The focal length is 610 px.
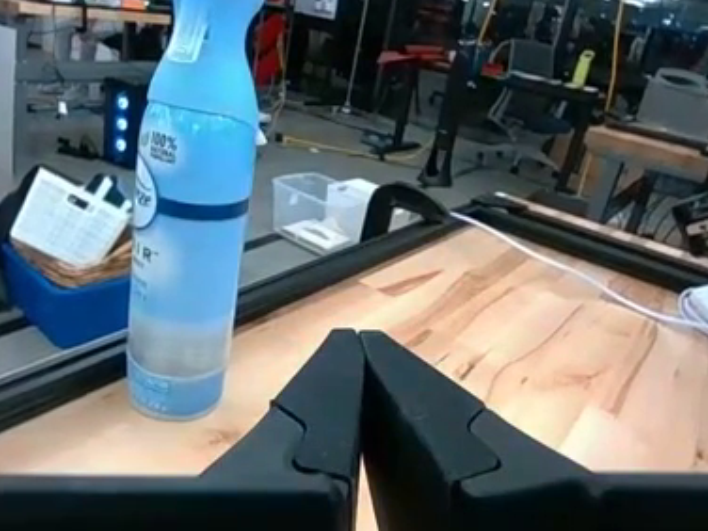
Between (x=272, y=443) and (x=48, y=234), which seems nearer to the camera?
(x=272, y=443)

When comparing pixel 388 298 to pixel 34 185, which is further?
pixel 34 185

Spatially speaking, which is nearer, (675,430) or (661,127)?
(675,430)

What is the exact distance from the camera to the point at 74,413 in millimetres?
341

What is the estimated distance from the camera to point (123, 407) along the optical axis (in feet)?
1.164

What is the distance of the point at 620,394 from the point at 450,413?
457 millimetres

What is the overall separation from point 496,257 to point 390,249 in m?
0.144

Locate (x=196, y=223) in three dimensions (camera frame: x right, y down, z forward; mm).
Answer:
(-80, -22, 303)

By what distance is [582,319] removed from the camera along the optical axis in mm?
603

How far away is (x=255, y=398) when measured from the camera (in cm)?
38.9

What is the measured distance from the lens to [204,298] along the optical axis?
0.326 m

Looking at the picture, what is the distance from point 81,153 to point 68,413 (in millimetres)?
3940

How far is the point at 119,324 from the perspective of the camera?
2089 mm

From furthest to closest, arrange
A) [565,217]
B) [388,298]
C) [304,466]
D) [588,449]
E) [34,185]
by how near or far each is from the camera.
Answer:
1. [34,185]
2. [565,217]
3. [388,298]
4. [588,449]
5. [304,466]

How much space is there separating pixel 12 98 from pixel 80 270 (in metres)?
1.927

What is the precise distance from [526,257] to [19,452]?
23.26 inches

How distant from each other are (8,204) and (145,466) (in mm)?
2044

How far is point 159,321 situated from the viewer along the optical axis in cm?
32.6

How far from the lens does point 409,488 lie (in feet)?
0.252

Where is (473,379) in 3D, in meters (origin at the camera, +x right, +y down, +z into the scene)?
(0.087, 0.084, 0.462)

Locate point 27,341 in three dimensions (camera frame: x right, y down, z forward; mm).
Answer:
(-1084, 253, 1934)

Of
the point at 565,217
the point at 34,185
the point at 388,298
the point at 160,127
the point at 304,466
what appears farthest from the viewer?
the point at 34,185

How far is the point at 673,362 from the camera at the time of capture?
1.811 feet
